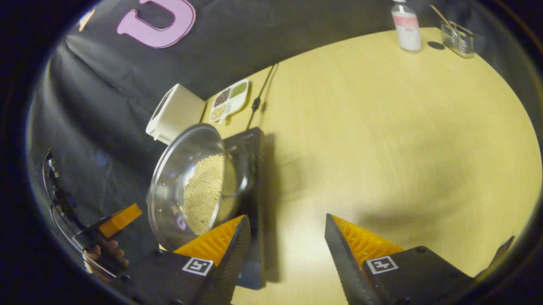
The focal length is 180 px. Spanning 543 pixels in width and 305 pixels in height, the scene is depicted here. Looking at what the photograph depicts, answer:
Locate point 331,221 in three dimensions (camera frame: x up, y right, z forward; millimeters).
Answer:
(-67, 49, 131)

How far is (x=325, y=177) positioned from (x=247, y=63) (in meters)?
0.48

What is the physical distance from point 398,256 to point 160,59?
2.430 ft

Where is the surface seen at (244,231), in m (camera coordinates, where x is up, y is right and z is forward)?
(-0.077, -0.025, 0.136)

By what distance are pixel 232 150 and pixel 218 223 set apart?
170 millimetres

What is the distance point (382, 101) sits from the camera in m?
0.27

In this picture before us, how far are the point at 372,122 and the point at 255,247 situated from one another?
1.001 feet

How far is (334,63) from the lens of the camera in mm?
388

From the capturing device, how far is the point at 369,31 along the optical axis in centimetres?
35.8

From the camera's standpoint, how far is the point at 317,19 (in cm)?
34.8

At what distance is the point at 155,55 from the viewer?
16.43 inches

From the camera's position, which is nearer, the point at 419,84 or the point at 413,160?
the point at 413,160

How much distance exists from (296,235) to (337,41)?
23.73 inches

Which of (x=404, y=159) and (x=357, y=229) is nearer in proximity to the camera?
(x=357, y=229)

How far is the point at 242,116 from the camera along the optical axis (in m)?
0.47

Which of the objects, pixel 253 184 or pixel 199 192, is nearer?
pixel 253 184

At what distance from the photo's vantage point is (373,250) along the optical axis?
78 mm

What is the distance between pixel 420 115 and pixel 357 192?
193 millimetres

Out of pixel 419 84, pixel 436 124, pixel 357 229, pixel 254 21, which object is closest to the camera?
pixel 357 229

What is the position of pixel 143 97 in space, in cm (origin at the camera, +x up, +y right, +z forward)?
(26.8, -57.6, 58.4)

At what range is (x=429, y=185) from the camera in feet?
0.56

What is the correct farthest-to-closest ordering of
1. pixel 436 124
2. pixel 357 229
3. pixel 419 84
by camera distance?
pixel 419 84
pixel 436 124
pixel 357 229

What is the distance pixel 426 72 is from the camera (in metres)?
0.23
